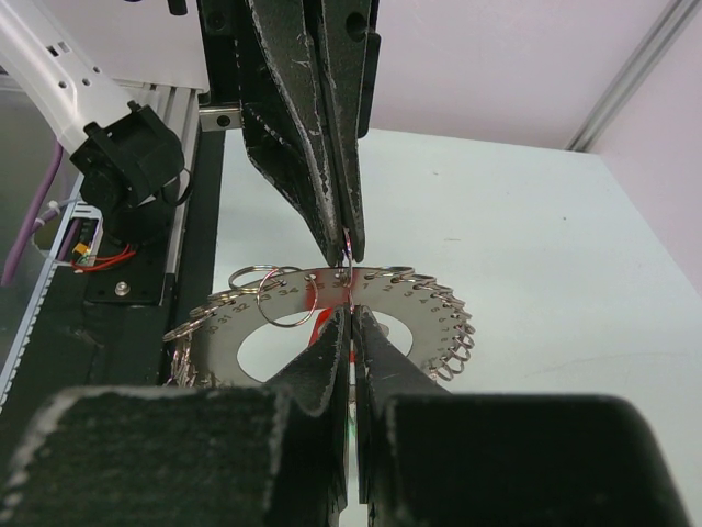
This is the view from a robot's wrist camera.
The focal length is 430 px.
dist the surface at (663,18) to the surface at (544,186)	31.2 centimetres
foreground pick, the surface at (511,126) vs the surface at (200,217)	the surface at (200,217)
the surface at (110,104) / the surface at (114,280) distance	17.4 centimetres
distance between the surface at (545,385) and the surface at (200,217)	45.9 centimetres
the surface at (110,104) depth estimate	38.5 centimetres
camera-to-surface at (114,280) distance	44.5 centimetres
nearest to cam (the surface at (545,385)|the surface at (663,18))	the surface at (545,385)
the surface at (544,186) z-depth	73.8 centimetres
